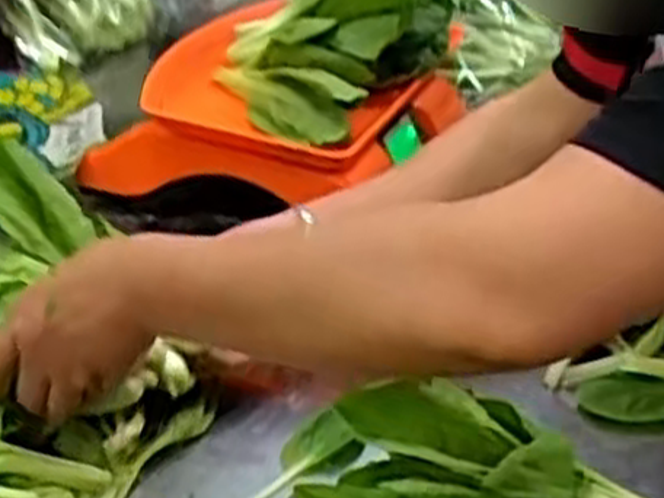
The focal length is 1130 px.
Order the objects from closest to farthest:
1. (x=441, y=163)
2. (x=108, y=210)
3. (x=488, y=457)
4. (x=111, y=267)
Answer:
1. (x=111, y=267)
2. (x=488, y=457)
3. (x=441, y=163)
4. (x=108, y=210)

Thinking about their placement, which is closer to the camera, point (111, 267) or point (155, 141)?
point (111, 267)

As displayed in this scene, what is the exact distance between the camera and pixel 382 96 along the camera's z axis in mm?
957

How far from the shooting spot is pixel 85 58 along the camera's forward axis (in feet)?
4.257

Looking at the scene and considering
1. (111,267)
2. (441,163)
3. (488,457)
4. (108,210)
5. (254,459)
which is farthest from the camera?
(108,210)

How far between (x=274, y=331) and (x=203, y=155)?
376 millimetres

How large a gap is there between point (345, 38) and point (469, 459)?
1.295ft

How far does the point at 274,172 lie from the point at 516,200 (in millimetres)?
435

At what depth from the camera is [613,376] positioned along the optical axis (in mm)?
803

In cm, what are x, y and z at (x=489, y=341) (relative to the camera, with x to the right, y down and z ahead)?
(7.2, 4.2, 51.6)

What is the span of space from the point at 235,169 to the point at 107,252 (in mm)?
302

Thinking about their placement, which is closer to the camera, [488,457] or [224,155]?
[488,457]

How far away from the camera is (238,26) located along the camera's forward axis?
1.018m

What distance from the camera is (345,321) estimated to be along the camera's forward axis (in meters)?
0.546

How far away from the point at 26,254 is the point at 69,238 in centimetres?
3.0

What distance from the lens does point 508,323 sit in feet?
1.673

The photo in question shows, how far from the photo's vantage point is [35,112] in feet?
3.854

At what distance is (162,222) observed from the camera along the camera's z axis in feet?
3.340

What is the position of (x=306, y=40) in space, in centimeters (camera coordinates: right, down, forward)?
(-2.0, -16.7, 90.1)

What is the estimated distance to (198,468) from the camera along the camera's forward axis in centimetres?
75.8

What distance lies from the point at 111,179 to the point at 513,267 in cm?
57.0

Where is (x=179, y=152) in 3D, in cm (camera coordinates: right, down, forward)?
(-12.7, -8.1, 93.9)
